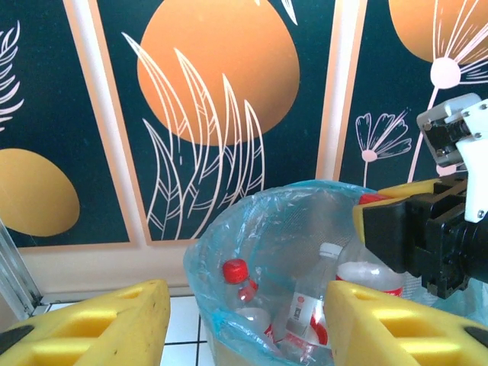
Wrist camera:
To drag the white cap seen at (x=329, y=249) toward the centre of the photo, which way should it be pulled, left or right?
left

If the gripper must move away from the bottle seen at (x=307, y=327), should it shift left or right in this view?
left

